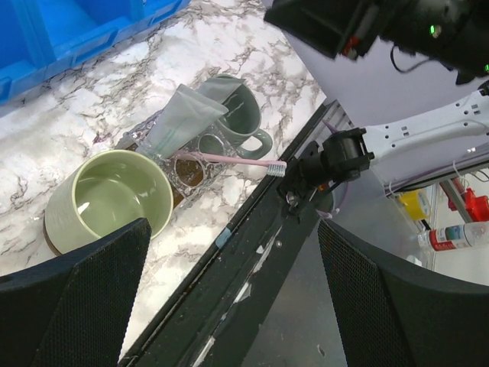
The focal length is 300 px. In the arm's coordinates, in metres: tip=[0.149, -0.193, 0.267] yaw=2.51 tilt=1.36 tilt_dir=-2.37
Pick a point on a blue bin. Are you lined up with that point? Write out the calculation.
Blue bin: pixel (29, 23)
Going straight down, the gripper lands at: (98, 279)
Offset right in the picture ≈ -0.128 m
Offset up in the picture ≈ 0.211 m
Picture right, in the arm's axes = (cos(yaw), sin(yaw)) = (cos(2.51), sin(2.51)) = (-0.807, 0.590)
Picture up, in the arm's axes = (-sin(yaw), cos(yaw)) = (-0.590, -0.807)
Move = offset right * picture right + offset up * picture up = -0.128 * (-0.807, 0.590) + 0.211 * (-0.590, -0.807) = (-0.021, -0.246) m
Goal = tip + move = (0.149, -0.193) + (-0.021, -0.246) = (0.128, -0.439) m
Distance to move = sqrt((-0.021)^2 + (-0.246)^2) = 0.247 m
Lined up (within 0.02 m)? 0.247 >= 0.02, so no
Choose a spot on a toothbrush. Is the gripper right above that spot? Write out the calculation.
Toothbrush: pixel (277, 167)
Going straight down, the gripper lands at: (98, 279)
Offset right in the picture ≈ 0.127 m
Offset up in the picture ≈ 0.115 m
Picture right, in the arm's axes = (cos(yaw), sin(yaw)) = (cos(2.51), sin(2.51)) = (-0.807, 0.590)
Picture up, in the arm's axes = (-sin(yaw), cos(yaw)) = (-0.590, -0.807)
Move = offset right * picture right + offset up * picture up = 0.127 * (-0.807, 0.590) + 0.115 * (-0.590, -0.807) = (-0.170, -0.018) m
Goal = tip + move = (0.149, -0.193) + (-0.170, -0.018) = (-0.021, -0.211) m
Distance to move = sqrt((-0.170)^2 + (-0.018)^2) = 0.171 m
Lined up (within 0.02 m)? 0.171 >= 0.02, so no
